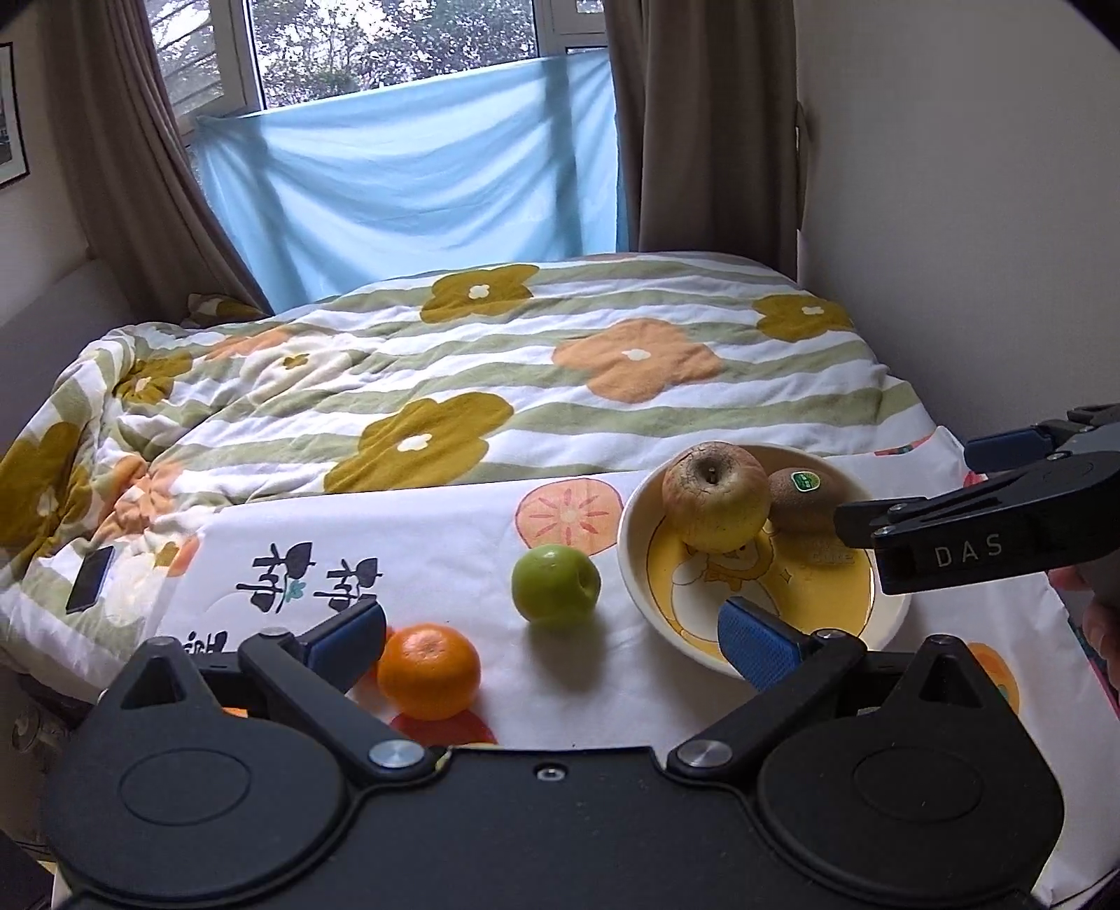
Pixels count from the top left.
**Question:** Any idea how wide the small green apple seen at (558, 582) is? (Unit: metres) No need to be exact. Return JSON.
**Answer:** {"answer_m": 0.05}

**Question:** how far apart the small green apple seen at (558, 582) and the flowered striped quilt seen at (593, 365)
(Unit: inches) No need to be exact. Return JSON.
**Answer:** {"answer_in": 26}

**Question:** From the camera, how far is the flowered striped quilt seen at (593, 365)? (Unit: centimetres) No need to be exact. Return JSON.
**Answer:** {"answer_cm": 89}

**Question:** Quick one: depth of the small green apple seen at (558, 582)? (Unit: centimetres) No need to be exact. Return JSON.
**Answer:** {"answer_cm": 30}

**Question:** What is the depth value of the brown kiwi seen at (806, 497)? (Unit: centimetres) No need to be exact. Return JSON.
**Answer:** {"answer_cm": 33}

